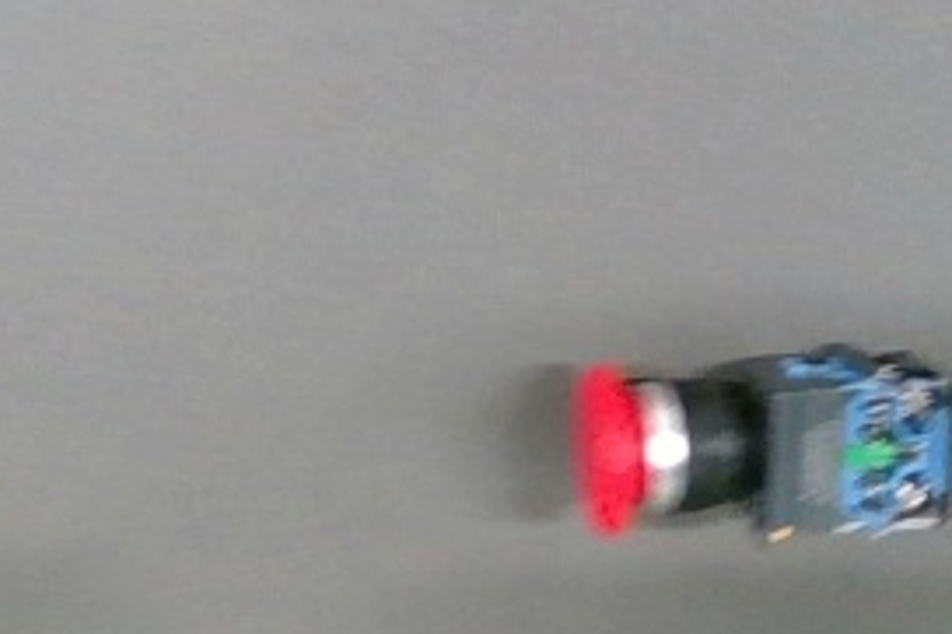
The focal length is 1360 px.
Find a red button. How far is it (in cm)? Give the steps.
Location: (768, 450)
Endpoints: (760, 360), (772, 542)
Size in the image = sqrt((772 - 760)^2 + (542 - 360)^2) = 182 px
Physical size ≈ 4.0 cm
Depth = focal length * physical size / size in the image = 1360 * 4.0 / 182 = 29.9 cm
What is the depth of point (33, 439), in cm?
32.5
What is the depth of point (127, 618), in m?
0.335
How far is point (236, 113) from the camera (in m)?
0.306
